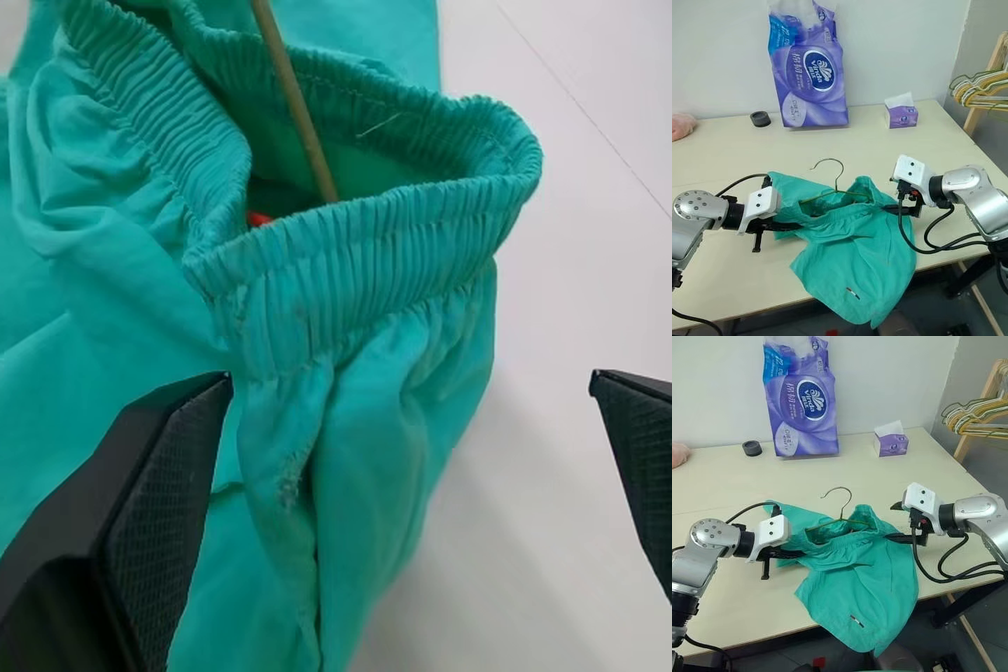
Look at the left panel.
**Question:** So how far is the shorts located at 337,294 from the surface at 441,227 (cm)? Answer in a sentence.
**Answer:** The segment joining the shorts located at 337,294 and the surface at 441,227 has a length of 2.3 cm.

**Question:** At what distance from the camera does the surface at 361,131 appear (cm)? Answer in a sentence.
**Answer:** Measured from the camera, the surface at 361,131 is 13.6 cm away.

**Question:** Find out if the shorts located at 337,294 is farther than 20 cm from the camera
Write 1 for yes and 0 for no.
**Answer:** 0

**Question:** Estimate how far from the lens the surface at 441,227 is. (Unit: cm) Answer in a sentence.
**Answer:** The surface at 441,227 appears at a camera distance of 9.8 cm.

